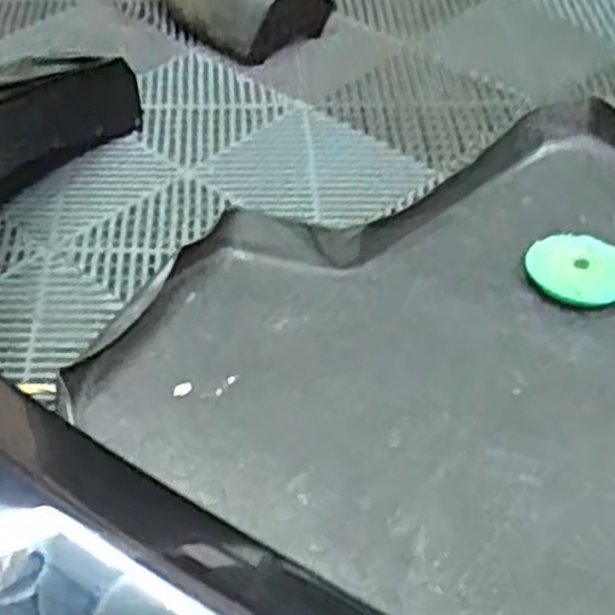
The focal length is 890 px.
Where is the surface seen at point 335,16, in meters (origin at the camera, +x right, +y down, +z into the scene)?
(0.026, -0.377, 1.306)

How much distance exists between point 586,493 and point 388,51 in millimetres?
711

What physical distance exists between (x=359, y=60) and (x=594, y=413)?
60.4cm

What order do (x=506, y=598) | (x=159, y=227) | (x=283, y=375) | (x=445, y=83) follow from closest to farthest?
1. (x=506, y=598)
2. (x=283, y=375)
3. (x=159, y=227)
4. (x=445, y=83)

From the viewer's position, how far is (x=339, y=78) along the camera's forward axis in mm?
1217

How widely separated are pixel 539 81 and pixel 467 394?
54.3 cm

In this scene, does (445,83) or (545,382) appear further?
(445,83)

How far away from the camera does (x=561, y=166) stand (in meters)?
1.057

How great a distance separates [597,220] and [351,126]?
1.003ft

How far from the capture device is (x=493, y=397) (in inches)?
31.93

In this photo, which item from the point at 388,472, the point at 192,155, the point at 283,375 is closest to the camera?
the point at 388,472

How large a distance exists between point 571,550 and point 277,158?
56.7 centimetres

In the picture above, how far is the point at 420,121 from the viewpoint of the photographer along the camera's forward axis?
1158 millimetres

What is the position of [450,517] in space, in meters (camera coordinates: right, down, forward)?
(0.111, 0.166, 0.708)

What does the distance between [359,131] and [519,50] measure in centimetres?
25.8

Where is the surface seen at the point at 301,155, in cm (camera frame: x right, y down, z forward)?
(-1.3, -16.8, 108.5)

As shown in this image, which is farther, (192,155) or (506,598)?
(192,155)

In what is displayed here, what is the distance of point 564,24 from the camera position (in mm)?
1316

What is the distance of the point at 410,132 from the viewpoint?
114.2 cm

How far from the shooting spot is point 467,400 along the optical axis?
2.627 ft

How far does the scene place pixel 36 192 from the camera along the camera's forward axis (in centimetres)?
99.2

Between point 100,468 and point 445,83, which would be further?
point 445,83

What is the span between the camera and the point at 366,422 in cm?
77.1
